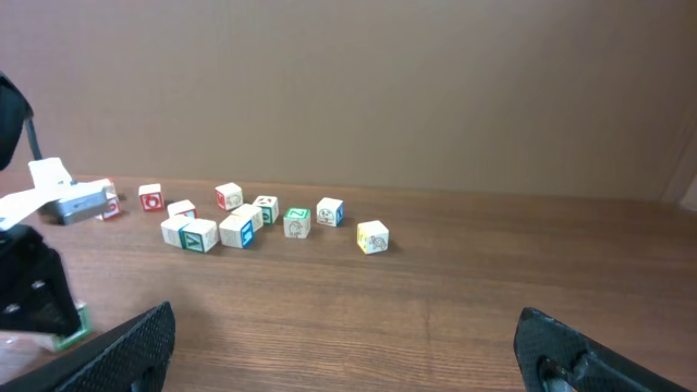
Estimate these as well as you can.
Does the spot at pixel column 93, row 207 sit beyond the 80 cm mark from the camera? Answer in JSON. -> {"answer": false}
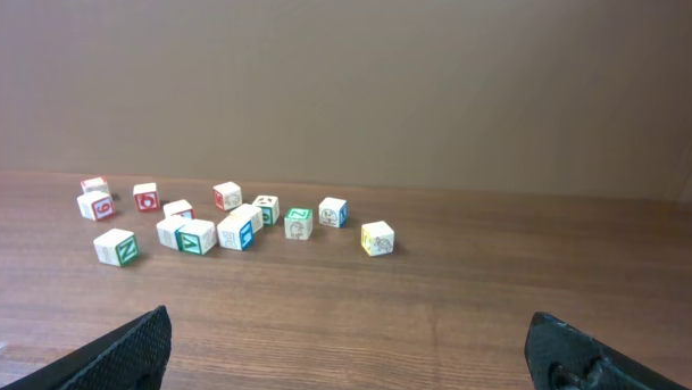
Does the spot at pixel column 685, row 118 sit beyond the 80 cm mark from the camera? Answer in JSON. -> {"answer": false}
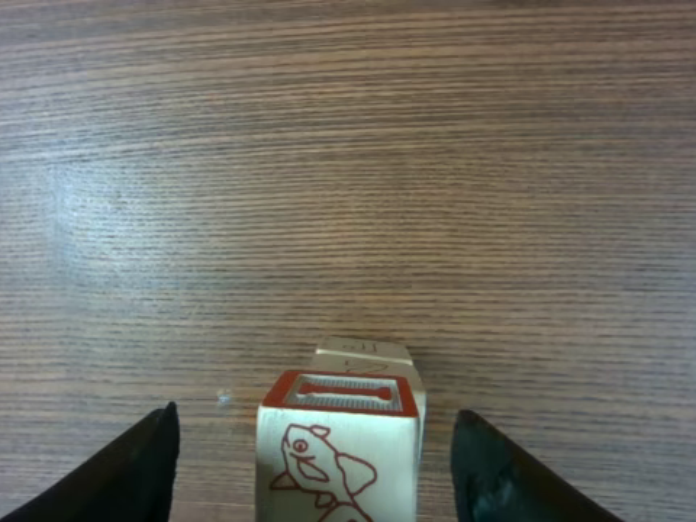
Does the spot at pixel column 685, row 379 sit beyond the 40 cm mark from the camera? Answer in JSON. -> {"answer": false}
